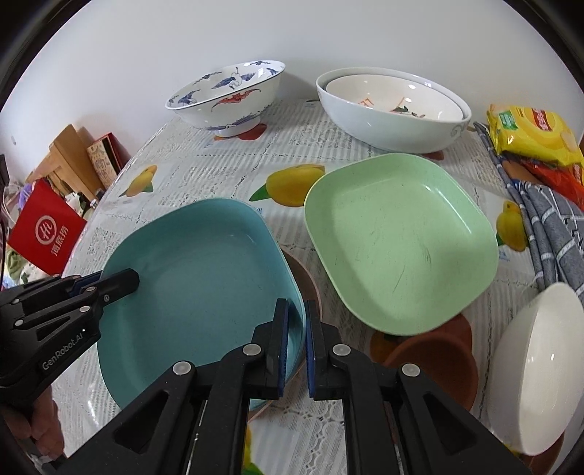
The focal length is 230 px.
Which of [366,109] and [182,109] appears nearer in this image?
[366,109]

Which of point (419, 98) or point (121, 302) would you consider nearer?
point (121, 302)

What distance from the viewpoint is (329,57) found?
263mm

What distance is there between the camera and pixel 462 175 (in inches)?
7.96

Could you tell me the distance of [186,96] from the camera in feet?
0.878

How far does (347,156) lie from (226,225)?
0.155 meters

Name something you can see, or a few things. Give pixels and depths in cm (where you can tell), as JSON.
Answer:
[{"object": "white bowl", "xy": [537, 365]}, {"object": "pink plate", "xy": [308, 289]}, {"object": "cloth", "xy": [551, 226]}, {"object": "teal plate", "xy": [196, 277], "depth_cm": 14.8}, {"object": "green square plate", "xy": [398, 241], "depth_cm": 17.0}]

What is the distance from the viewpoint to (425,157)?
221mm

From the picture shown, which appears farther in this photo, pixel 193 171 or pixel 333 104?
pixel 193 171

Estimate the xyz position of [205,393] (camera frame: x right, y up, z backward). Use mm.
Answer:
(-31, -49, -61)

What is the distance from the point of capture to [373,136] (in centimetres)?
19.8

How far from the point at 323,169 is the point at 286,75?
0.244m

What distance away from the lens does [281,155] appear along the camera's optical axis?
24.3 centimetres

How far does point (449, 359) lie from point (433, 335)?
0.89 inches

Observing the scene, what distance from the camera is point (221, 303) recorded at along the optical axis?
0.139m

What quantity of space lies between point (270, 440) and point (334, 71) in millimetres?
403

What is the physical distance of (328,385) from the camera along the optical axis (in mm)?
64

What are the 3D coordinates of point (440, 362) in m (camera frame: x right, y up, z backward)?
(0.088, -0.069, -0.105)
